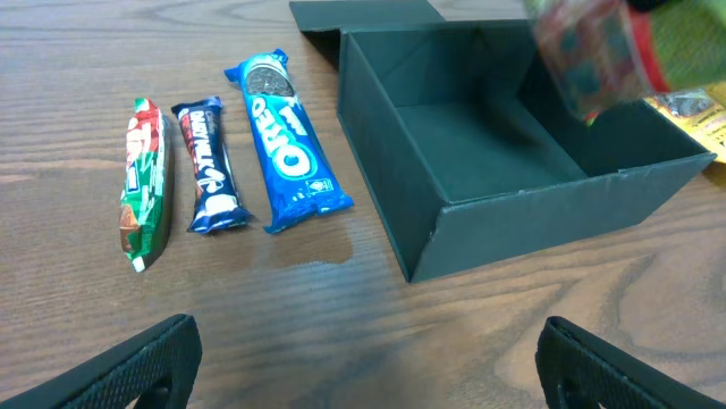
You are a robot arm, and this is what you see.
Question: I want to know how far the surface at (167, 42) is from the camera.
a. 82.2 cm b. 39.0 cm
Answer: b.

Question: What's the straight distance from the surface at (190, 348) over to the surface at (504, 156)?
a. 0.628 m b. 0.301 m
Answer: b.

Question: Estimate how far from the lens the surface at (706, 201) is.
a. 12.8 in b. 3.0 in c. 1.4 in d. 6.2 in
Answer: a.

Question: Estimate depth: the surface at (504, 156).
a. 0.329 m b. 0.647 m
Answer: a.

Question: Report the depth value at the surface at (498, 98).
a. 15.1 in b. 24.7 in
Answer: a.

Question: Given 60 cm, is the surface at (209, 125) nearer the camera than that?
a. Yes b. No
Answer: a.

